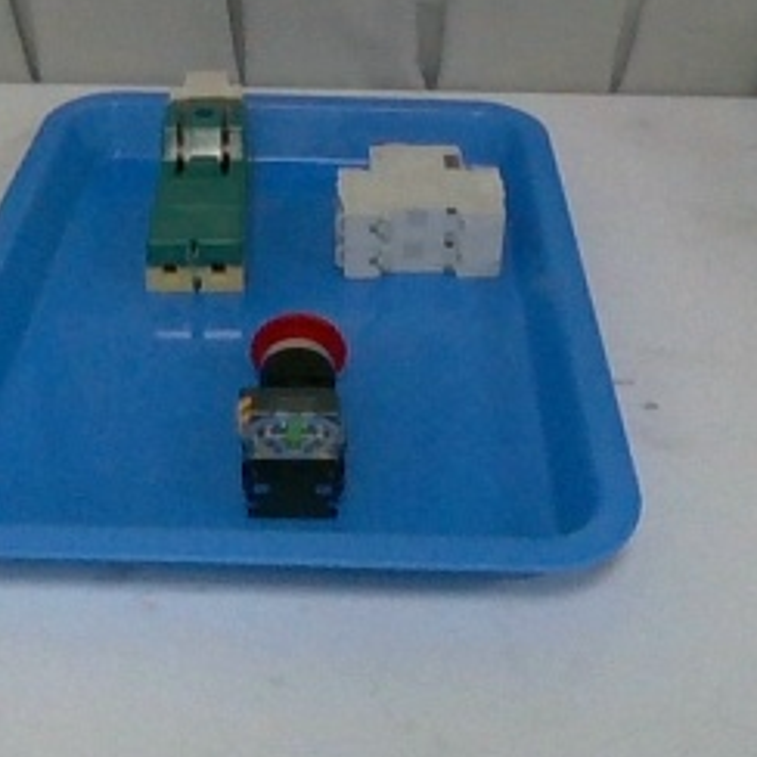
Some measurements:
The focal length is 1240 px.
(1) I'm curious how wide the white terminal block at (414, 215) is. Report lengths in inches. Format: JSON
Solution: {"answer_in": 3.0}
(2) I'd like the distance from the camera to the white terminal block at (414, 215). Report lengths in inches. Format: JSON
Solution: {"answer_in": 22.4}
